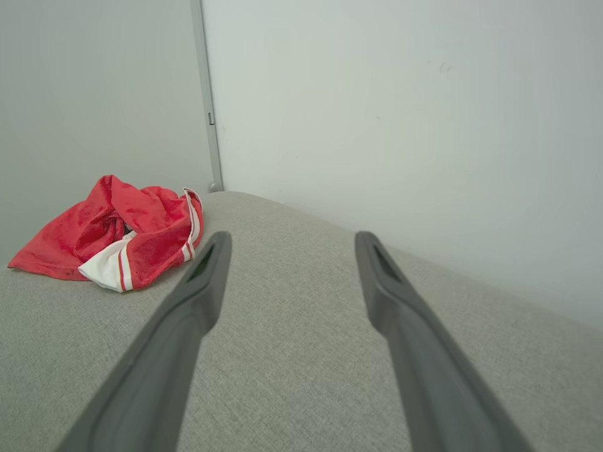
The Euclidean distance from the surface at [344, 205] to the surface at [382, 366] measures 0.479 m.
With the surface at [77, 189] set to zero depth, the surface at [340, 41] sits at -0.132 m.
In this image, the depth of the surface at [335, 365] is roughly 0.270 m.
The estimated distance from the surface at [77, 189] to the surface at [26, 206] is 0.110 m.
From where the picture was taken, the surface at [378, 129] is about 0.601 m away.
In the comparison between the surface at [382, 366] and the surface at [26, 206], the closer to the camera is the surface at [382, 366].
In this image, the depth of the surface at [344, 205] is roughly 0.717 m.
